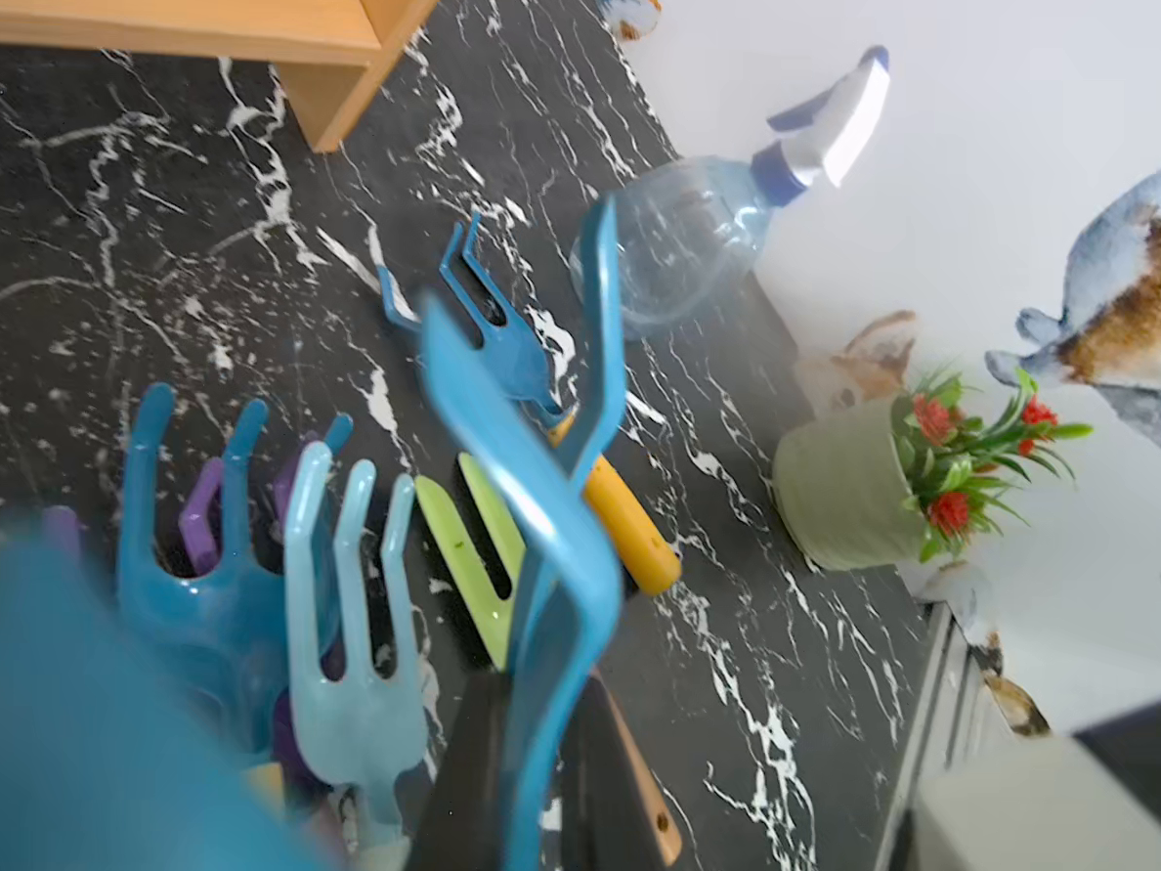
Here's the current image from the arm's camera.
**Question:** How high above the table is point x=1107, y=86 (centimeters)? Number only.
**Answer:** 25.3

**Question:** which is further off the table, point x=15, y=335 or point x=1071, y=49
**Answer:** point x=1071, y=49

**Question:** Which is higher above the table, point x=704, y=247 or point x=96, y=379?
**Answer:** point x=704, y=247

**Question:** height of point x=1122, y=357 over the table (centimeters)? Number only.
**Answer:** 19.0

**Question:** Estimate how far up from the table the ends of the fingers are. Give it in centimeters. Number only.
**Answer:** 16.7

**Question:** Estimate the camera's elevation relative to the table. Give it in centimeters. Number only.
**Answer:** 25.1

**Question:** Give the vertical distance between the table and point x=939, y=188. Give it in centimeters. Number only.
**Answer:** 14.2

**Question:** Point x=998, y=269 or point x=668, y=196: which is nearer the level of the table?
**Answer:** point x=668, y=196

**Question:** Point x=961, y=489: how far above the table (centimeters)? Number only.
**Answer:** 11.0

